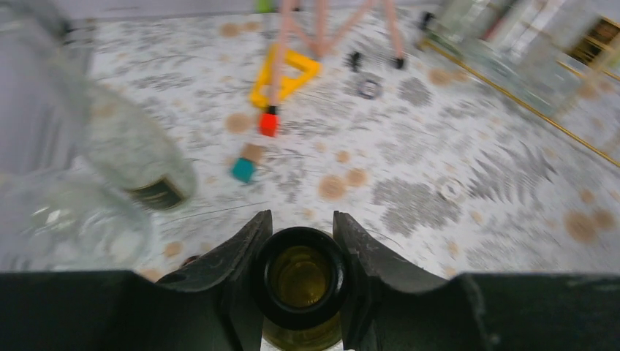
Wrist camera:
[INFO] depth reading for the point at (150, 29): 22 inches
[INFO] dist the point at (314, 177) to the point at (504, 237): 11 inches
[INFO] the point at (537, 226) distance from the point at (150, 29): 28 inches
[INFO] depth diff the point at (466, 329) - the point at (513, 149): -18 inches
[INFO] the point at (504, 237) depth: 17 inches
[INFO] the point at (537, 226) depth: 18 inches
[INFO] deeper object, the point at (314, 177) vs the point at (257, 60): the point at (257, 60)
